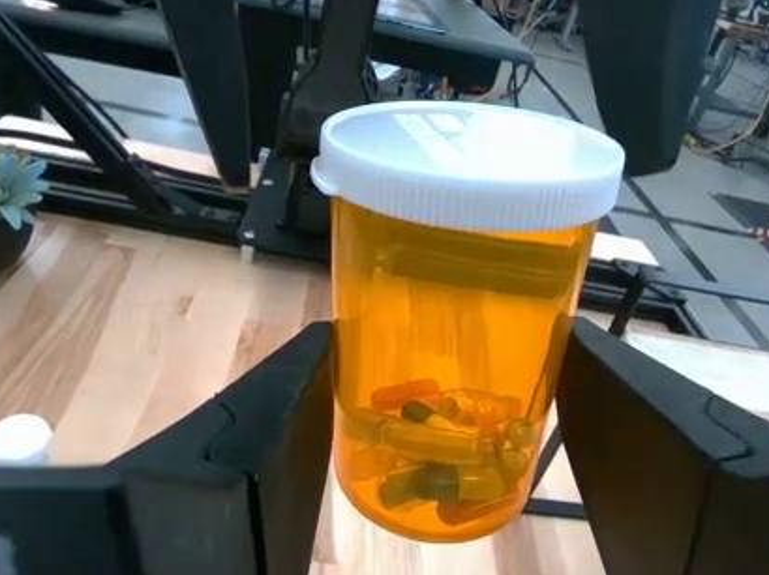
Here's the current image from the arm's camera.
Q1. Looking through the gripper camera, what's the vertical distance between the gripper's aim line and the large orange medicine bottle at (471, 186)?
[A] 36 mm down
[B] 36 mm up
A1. [B] 36 mm up

